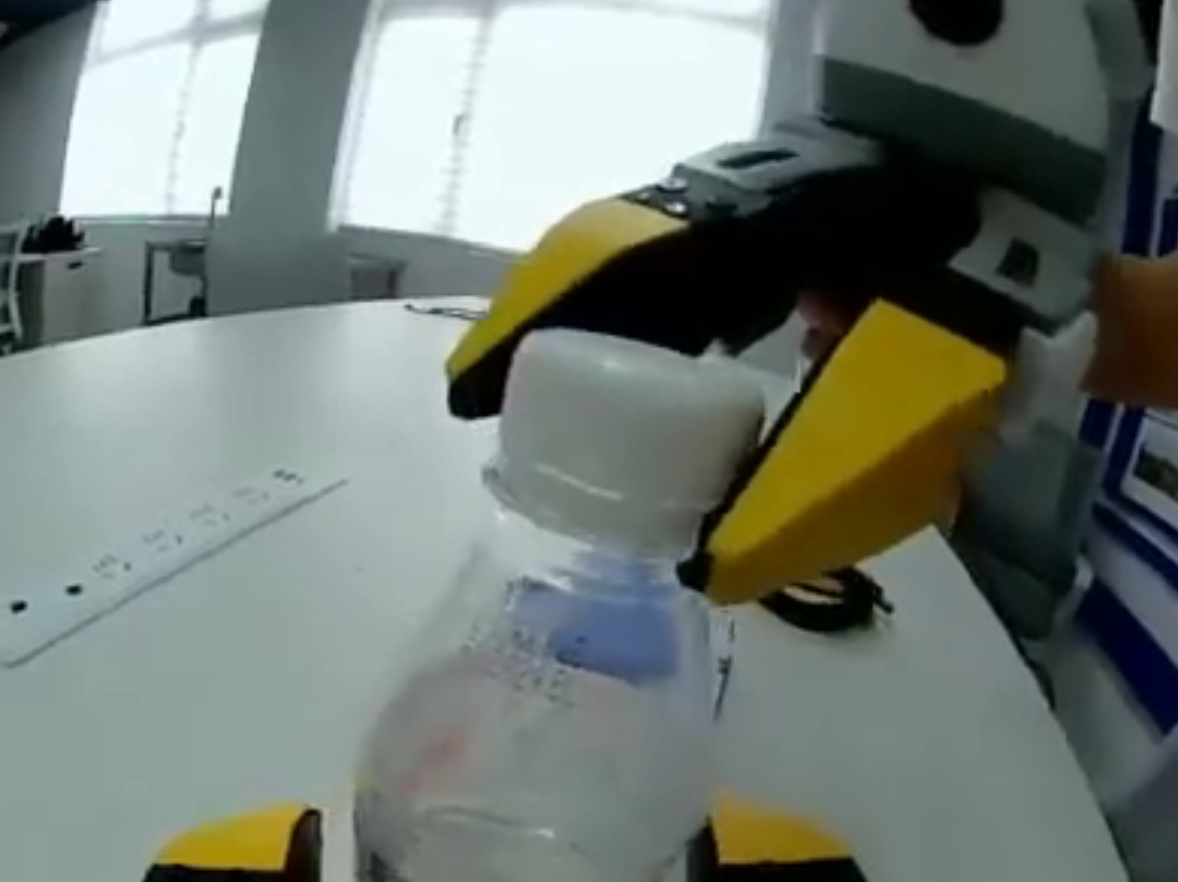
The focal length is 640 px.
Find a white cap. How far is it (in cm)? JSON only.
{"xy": [632, 418], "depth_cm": 6.4}
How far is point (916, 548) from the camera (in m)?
0.576
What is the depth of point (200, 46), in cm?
246.6
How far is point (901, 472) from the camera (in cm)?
7.0
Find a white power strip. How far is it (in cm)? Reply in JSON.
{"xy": [155, 554], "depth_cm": 31.9}
